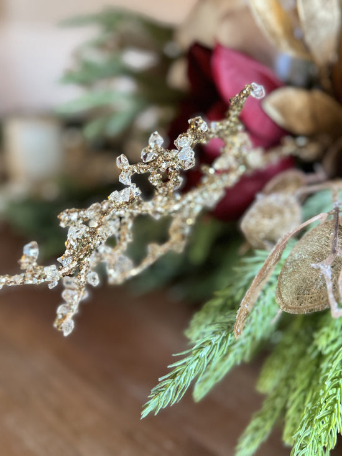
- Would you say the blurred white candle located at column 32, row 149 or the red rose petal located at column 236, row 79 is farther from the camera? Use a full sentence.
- Depth comparison of the blurred white candle located at column 32, row 149 and the red rose petal located at column 236, row 79: the farther is the blurred white candle.
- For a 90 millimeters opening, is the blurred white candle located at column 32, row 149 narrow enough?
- yes
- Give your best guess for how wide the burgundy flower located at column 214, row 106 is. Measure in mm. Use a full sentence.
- The burgundy flower located at column 214, row 106 is roughly 94 millimeters across.
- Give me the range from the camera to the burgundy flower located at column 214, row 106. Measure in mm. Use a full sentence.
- The depth of the burgundy flower located at column 214, row 106 is 389 millimeters.
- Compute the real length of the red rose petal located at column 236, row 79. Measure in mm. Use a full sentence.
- The estimated length of the red rose petal located at column 236, row 79 is 62 millimeters.
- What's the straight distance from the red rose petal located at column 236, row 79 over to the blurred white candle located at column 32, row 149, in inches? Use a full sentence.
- A straight line from the red rose petal located at column 236, row 79 to the blurred white candle located at column 32, row 149 would be 15.8 inches long.
